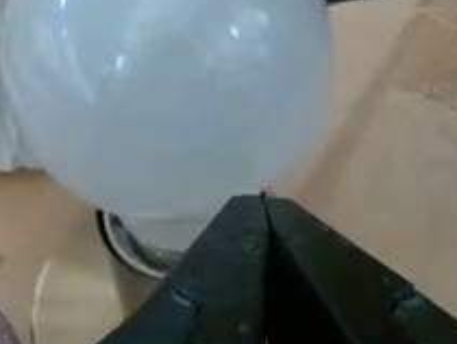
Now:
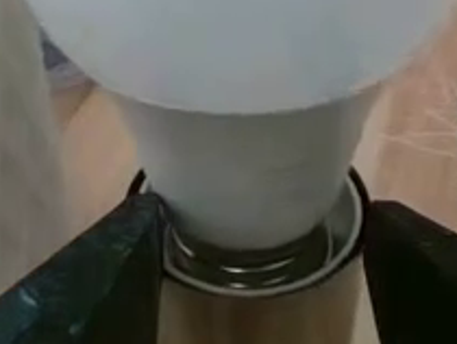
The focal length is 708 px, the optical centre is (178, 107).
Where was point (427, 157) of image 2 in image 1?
[441, 30]
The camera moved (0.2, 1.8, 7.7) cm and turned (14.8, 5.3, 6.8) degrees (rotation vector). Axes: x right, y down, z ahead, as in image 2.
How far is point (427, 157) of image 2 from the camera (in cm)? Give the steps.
Same point in image 1: (441, 30)
Lens distortion: small
Without the rotation = (441, 30) rotated by (-14.8, -5.3, -6.8) degrees = (369, 187)
Parallax in x = 369 - 427 = -58 px
Pixels from centre = 369 - 178 = 191 px
Depth = (focal length · move right - pixels from centre · move ahead) / parallax = (708 · 0.2 - 191 · 7.7) / (-58) = (141.6 - 1470.7) / (-58) = -1329.1 / (-58) = 22.9 cm
